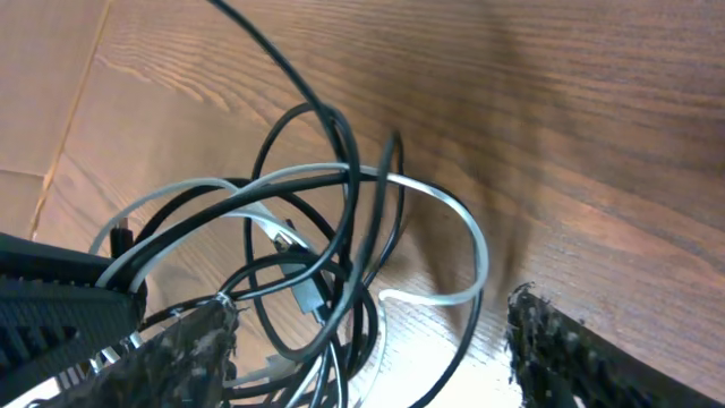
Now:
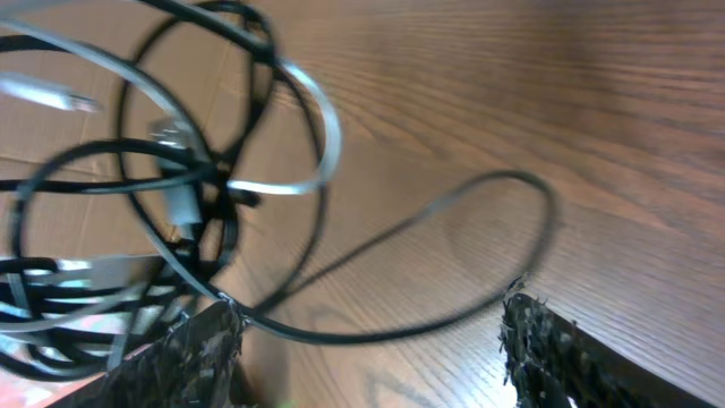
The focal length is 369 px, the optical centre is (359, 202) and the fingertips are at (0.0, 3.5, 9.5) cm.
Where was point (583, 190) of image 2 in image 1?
[464, 184]
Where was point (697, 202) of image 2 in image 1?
[557, 196]
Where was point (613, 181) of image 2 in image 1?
[490, 176]
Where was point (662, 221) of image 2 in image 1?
[530, 214]
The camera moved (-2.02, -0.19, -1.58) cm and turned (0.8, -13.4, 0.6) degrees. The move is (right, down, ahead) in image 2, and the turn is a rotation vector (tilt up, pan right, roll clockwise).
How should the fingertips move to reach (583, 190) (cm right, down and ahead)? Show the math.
Match in image 1: (464, 184)
Lens distortion: small, but the point shifts too little to triangulate reliably
Estimated depth ≈ 23.8 cm
Right of the camera ≈ 14.7 cm
Down from the camera ≈ -0.7 cm
From the fingertips = (right, down, depth) - fingertips = (14.7, -0.7, 23.8) - (0.0, 3.5, 9.5) = (14.7, -4.2, 14.3) cm
Between the fingers? no
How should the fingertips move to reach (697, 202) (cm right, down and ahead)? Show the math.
Match in image 1: (557, 196)
Lens distortion: small, but the point shifts too little to triangulate reliably
Estimated depth ≈ 19.6 cm
Right of the camera ≈ 18.2 cm
Down from the camera ≈ 0.0 cm
From the fingertips = (right, down, depth) - fingertips = (18.2, 0.0, 19.6) - (0.0, 3.5, 9.5) = (18.2, -3.5, 10.1) cm
Between the fingers? no
